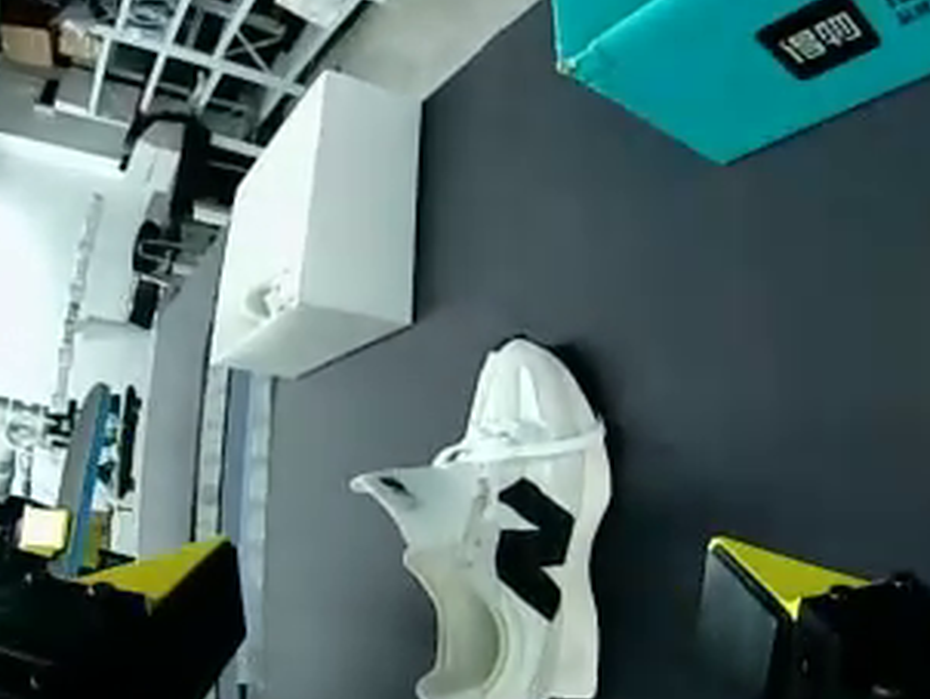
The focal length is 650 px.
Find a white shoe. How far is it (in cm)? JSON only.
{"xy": [500, 518], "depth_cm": 42.4}
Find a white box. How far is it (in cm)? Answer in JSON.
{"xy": [315, 287], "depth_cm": 66.3}
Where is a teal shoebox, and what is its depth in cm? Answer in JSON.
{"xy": [759, 26], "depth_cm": 28.4}
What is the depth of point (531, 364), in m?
0.481
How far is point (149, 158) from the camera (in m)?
3.434
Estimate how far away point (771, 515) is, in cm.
34.4
